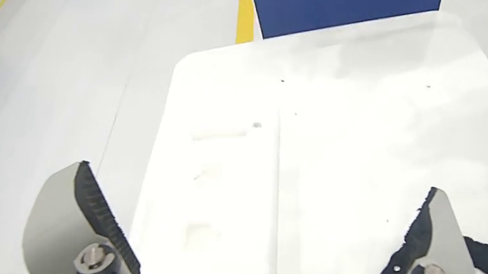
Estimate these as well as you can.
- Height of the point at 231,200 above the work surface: 2.9 cm
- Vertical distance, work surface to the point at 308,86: 0.0 cm
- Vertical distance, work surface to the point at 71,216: 32.6 cm
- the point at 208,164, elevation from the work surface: 2.8 cm
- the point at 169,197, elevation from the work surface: 3.3 cm
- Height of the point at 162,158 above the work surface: 3.4 cm
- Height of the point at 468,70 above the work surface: 0.0 cm
